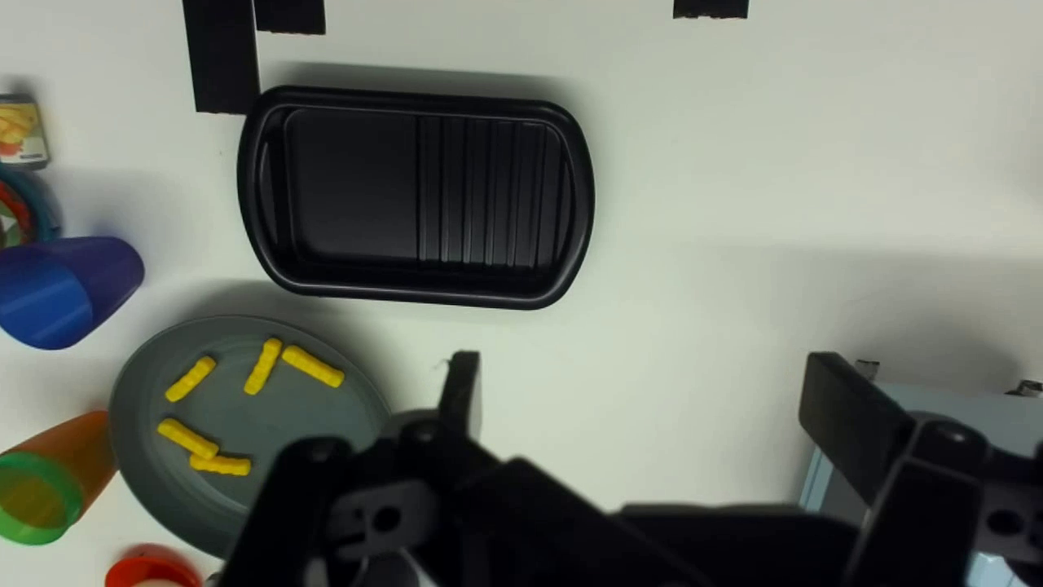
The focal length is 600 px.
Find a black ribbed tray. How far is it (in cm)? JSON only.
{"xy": [418, 194], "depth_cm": 45.9}
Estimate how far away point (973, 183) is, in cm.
43.6
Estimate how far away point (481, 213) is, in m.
0.459
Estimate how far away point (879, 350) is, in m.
0.485
